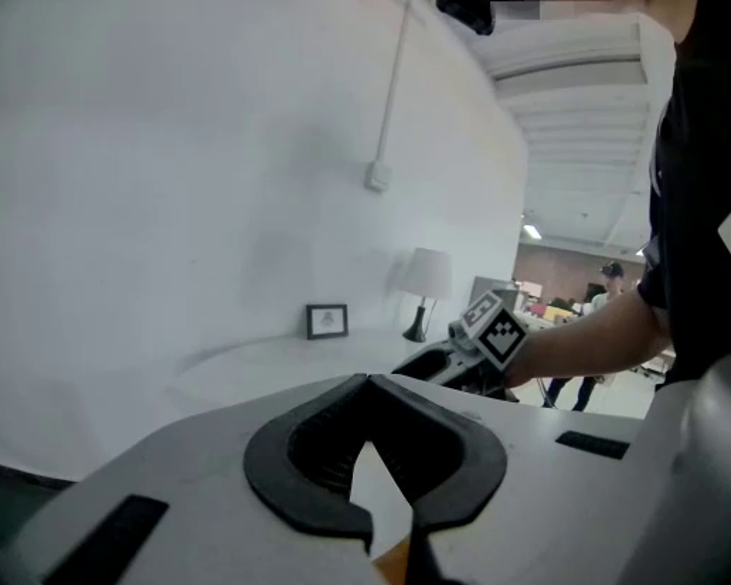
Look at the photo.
viewer distance to pixel x=371, y=319 = 34.6 in
est. distance pixel x=250, y=182 to pixel x=407, y=373 = 22.7 in
viewer distance to pixel x=250, y=182 = 18.7 in
spatial distance pixel x=265, y=97 to pixel x=541, y=262 = 229.3 in
